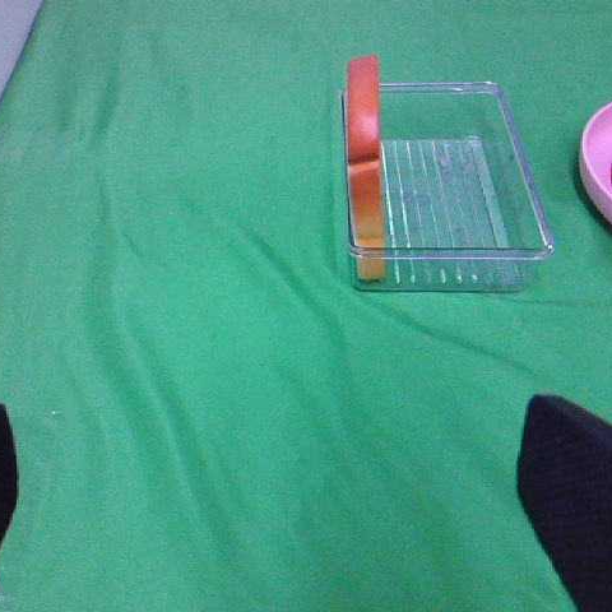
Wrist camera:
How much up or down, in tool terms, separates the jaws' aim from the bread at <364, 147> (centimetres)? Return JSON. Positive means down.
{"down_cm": -1.1}
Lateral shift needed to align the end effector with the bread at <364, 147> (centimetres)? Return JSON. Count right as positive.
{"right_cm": 6.3}
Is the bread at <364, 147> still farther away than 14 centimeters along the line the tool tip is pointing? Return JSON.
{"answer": true}
